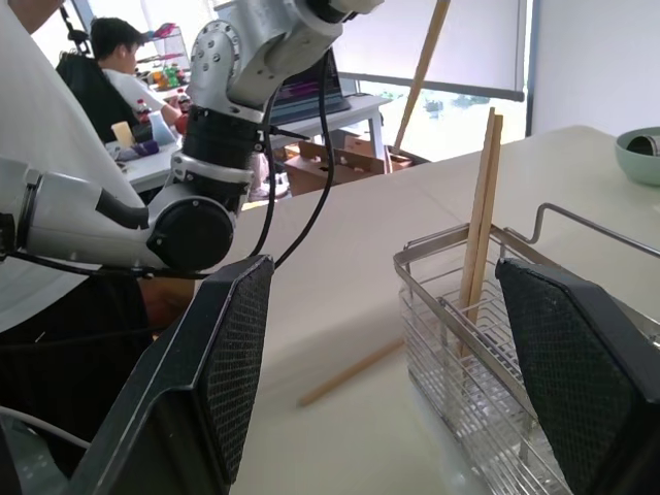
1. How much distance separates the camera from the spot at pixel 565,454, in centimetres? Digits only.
7.2
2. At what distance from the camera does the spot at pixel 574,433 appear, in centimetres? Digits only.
6.9
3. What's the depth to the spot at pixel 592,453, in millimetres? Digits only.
64
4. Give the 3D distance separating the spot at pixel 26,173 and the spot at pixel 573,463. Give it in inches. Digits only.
13.2
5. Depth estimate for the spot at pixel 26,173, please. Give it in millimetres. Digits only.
277
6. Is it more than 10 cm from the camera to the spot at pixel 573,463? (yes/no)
No.
